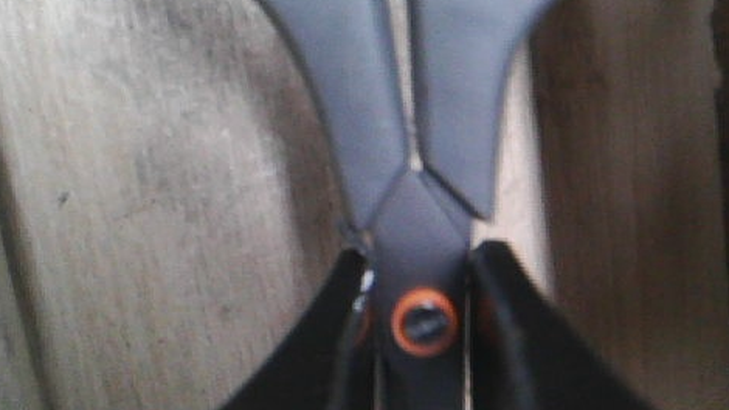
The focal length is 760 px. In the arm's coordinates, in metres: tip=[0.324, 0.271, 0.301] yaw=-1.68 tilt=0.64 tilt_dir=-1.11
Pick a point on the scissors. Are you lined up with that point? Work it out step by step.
Scissors: at (413, 308)
Spot straight below the gripper: (426, 303)
Offset right in the picture: about -0.007 m
Offset up in the picture: about 0.003 m
Picture right, in the arm's axes = (cos(yaw), sin(yaw)) = (cos(-1.68), sin(-1.68)) = (-0.109, -0.994)
Picture up, in the arm's axes = (-sin(yaw), cos(yaw)) = (0.994, -0.109)
Move = offset right * picture right + offset up * picture up = -0.007 * (-0.109, -0.994) + 0.003 * (0.994, -0.109) = (0.004, 0.007) m
New position = tip + move = (0.324, 0.271) + (0.004, 0.007) = (0.328, 0.278) m
Distance to move = sqrt(0.004^2 + 0.007^2) = 0.008 m
Lined up (within 0.02 m)? 0.008 < 0.02, so yes
